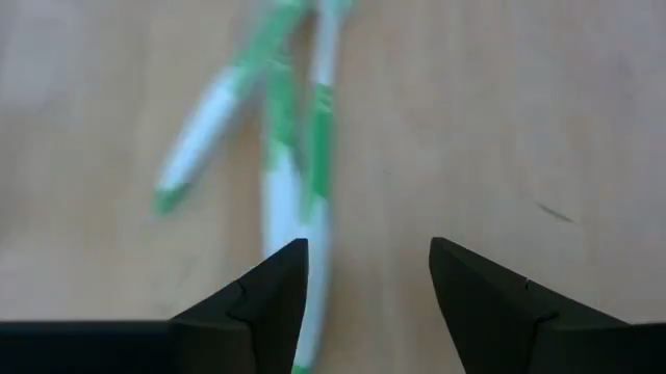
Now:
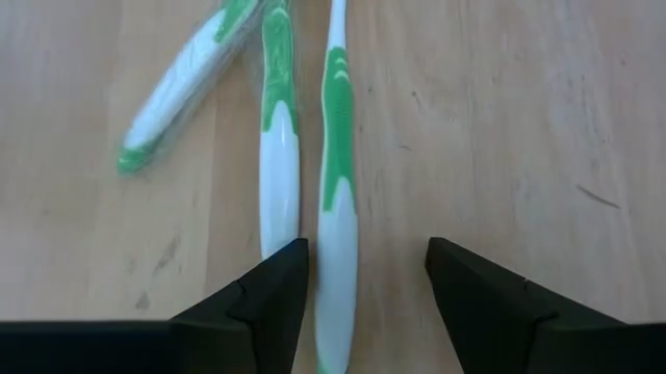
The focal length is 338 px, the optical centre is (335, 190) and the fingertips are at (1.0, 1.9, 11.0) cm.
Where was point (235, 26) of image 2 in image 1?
[252, 82]
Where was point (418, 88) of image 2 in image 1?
[399, 120]
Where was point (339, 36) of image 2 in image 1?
[326, 75]
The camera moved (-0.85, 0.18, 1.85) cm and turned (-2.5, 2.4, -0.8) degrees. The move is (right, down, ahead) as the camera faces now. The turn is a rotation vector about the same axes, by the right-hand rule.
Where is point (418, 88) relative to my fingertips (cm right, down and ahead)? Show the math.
Match in image 1: (399, 120)
Lens distortion: small
Without the rotation = (399, 120) rotated by (2.5, -2.4, 0.8) degrees = (386, 106)
Shift in x = 386 - 418 = -32 px
Pixels from centre = 386 - 335 = 51 px
Depth = (focal length * move right - pixels from centre * move ahead) / shift = (338 * (-0.85) - 51 * 1.85) / (-32) = (-287.3 - 94.35) / (-32) = -381.65 / (-32) = 11.9 cm
Right of the camera = (x - centre x) * depth / focal length = (418 - 335) * 11.9 / 338 = 2.9 cm
Down from the camera = (y - centre y) * depth / focal length = (88 - 190) * 11.9 / 338 = -3.6 cm
Offset = (right, down, depth) - fingertips = (2.9, -3.6, 11.9) - (1.0, 1.9, 11.0) = (1.9, -5.5, 0.9) cm
Would the fingertips close on that exact spot? no
